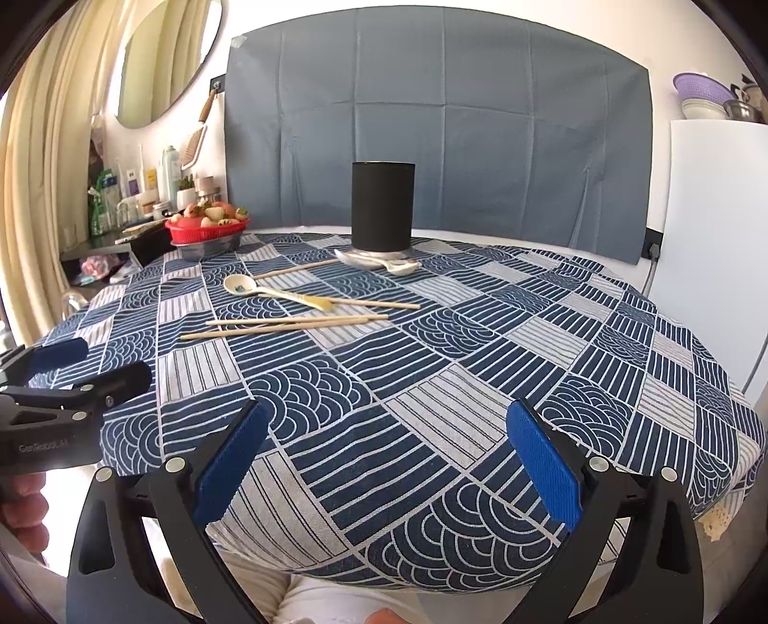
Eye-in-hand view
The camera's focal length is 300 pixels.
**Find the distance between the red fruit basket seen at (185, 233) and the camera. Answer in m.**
Somewhere near 0.421 m.

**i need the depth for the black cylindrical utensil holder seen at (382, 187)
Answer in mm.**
424 mm from the camera.

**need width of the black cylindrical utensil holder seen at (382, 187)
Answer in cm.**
Roughly 10.0 cm.

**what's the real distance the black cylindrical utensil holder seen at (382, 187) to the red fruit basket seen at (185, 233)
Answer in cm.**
Best guess: 35.1 cm.

